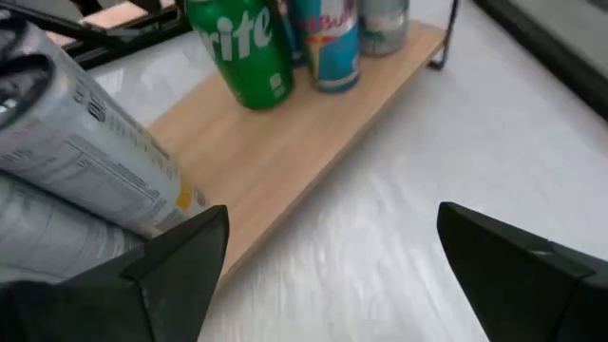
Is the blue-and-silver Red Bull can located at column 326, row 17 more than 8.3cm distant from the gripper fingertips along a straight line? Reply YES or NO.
YES

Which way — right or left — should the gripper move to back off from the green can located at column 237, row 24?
Right

